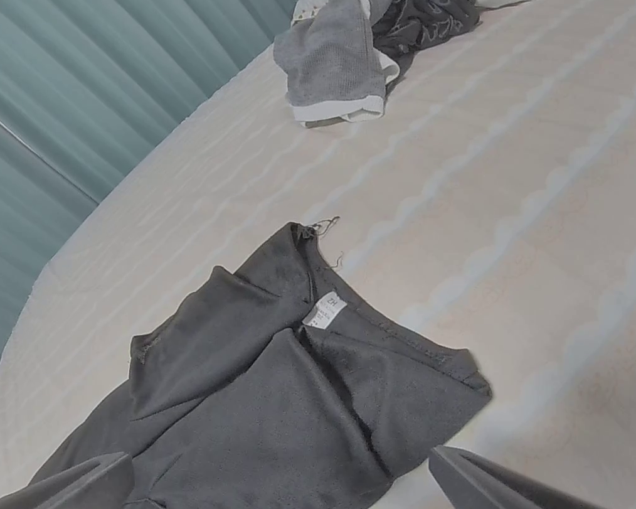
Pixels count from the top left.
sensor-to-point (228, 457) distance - 7 inches
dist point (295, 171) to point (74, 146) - 60 inches
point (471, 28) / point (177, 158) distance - 28 inches
